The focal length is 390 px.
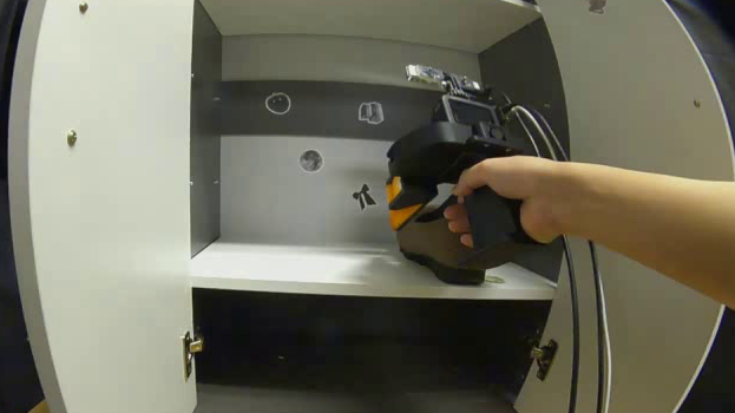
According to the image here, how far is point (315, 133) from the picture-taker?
67.0 centimetres

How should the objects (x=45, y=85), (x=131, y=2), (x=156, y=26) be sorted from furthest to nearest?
(x=156, y=26), (x=131, y=2), (x=45, y=85)

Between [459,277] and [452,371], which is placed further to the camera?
[452,371]

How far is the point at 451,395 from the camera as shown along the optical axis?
0.48 meters

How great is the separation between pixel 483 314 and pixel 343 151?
0.41 m

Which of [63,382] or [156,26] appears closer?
[63,382]

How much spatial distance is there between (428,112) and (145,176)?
566 mm

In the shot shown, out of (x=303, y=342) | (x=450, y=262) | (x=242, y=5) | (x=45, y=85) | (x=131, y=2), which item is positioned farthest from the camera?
(x=303, y=342)

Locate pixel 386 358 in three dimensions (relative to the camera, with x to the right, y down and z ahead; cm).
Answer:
(4.5, 27.8, 58.4)

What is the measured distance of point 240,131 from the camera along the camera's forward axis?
643 millimetres

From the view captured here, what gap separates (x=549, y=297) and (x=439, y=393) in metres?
0.22

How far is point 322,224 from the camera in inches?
26.88

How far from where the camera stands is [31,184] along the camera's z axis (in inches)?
4.74

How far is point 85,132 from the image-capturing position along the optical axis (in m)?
0.17

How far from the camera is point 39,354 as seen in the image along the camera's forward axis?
122 mm

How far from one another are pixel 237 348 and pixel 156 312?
1.062ft

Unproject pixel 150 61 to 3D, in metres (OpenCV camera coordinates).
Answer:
(-0.164, -0.146, 0.257)

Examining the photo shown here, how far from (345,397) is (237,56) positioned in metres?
0.67

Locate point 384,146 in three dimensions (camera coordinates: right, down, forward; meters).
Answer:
(0.035, -0.124, 0.695)

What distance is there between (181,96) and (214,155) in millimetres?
240

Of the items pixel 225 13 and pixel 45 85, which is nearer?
pixel 45 85

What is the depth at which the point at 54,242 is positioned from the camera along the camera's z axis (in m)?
0.14

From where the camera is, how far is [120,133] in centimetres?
21.2
